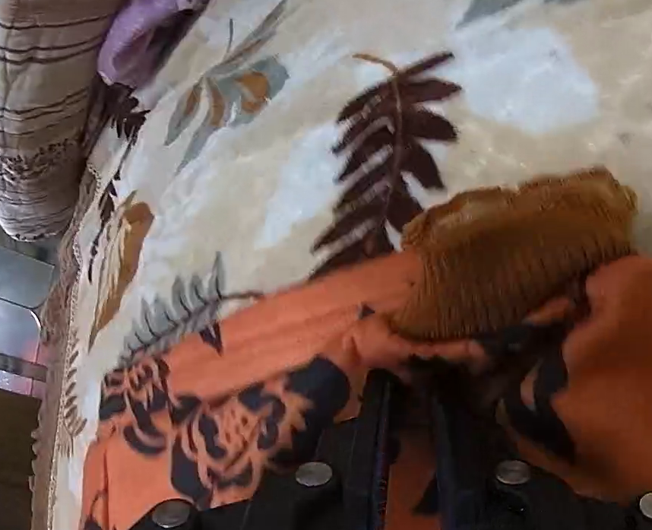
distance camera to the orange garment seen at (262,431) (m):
0.130
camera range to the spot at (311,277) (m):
0.188
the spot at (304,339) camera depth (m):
0.139
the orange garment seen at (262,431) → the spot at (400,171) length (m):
0.102
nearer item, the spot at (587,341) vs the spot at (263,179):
spot at (587,341)
